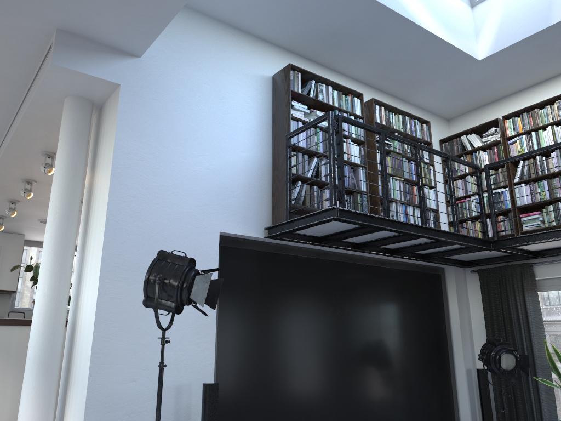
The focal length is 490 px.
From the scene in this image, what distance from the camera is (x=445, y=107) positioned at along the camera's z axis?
6521mm

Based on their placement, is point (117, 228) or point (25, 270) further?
point (25, 270)

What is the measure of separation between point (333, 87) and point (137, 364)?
3.35 metres

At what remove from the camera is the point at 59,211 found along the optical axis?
3.86m

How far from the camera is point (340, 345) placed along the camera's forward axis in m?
4.86

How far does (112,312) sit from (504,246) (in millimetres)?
3773

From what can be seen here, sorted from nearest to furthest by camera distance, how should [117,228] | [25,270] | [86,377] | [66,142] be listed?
[86,377], [117,228], [66,142], [25,270]

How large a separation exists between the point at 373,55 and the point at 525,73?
6.19 feet

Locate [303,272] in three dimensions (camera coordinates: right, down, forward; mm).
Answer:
(225, 802, 4799)

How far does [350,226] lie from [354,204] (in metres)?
0.63

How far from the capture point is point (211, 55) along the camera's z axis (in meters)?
4.61

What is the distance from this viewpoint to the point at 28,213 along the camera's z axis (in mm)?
7924

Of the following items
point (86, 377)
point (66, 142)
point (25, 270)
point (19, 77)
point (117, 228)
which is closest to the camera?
point (86, 377)

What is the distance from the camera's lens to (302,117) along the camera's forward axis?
4.71 m

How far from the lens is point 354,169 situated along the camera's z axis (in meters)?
5.14

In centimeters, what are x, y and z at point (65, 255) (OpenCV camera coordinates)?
(-168, 50, 379)

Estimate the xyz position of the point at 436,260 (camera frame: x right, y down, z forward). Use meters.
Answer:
(1.89, 0.84, 5.87)

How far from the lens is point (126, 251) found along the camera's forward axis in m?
3.67

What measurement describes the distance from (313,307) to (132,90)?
2.63 m

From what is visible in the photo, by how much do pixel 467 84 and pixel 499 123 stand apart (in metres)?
0.62

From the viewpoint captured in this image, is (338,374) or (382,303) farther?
(382,303)

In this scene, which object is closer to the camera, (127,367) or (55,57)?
(127,367)

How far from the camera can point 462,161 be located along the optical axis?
5.10 meters
